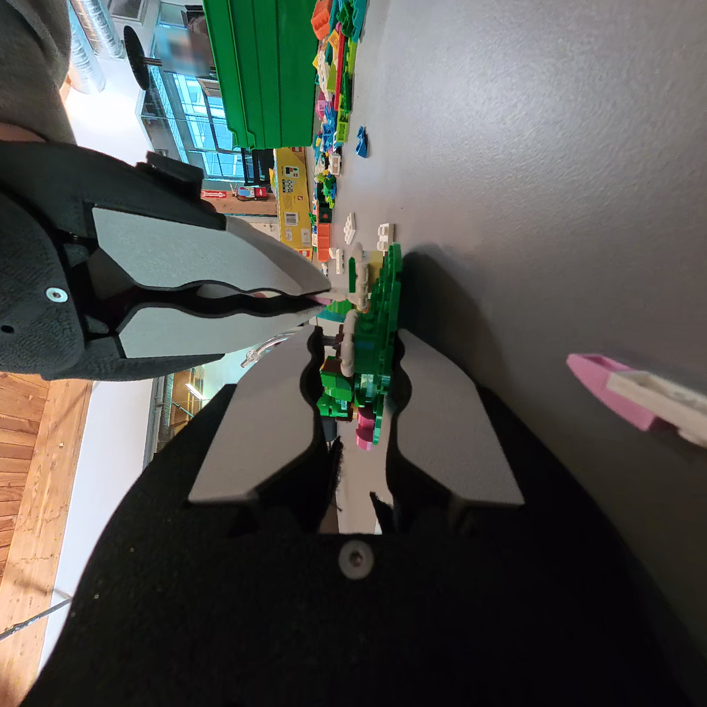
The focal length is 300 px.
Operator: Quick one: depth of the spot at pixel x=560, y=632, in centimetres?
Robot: about 4.2 centimetres
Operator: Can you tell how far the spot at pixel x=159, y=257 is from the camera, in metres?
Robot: about 0.112 metres
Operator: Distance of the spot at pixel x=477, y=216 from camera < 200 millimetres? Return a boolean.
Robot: true
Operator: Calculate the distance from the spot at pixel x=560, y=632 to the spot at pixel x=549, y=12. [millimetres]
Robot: about 121 millimetres
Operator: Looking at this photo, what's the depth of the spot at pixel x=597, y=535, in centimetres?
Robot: about 5.6 centimetres
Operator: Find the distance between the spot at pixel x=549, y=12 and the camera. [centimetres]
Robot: about 6.8 centimetres
